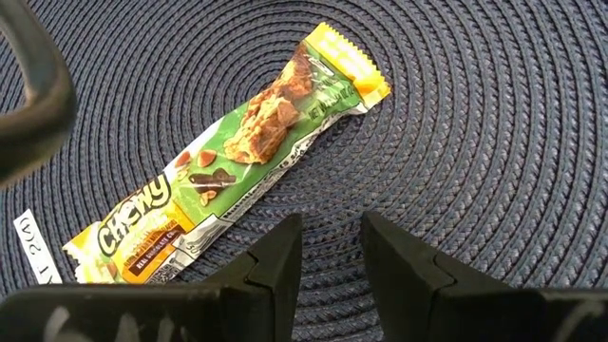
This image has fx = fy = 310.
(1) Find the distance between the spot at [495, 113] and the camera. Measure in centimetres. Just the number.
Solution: 11.1
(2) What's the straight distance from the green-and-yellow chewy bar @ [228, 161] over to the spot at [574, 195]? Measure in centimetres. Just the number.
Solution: 11.9
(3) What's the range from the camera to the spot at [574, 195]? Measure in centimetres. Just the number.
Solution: 10.0
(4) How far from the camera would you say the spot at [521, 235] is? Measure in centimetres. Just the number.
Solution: 10.0
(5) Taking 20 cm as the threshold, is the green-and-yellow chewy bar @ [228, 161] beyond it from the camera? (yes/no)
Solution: No
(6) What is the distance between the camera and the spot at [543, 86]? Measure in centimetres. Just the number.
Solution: 11.1
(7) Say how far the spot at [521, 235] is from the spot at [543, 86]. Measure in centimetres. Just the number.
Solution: 5.5
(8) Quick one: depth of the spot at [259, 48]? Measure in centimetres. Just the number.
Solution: 13.8
